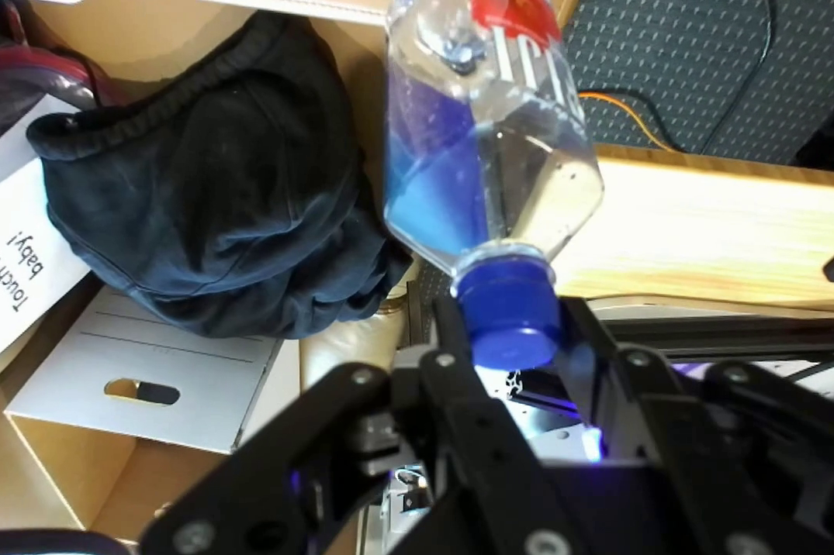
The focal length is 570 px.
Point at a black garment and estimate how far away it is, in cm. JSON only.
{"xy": [219, 186], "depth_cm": 56.0}
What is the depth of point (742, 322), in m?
0.453
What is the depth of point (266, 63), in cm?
53.6
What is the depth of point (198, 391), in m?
0.796
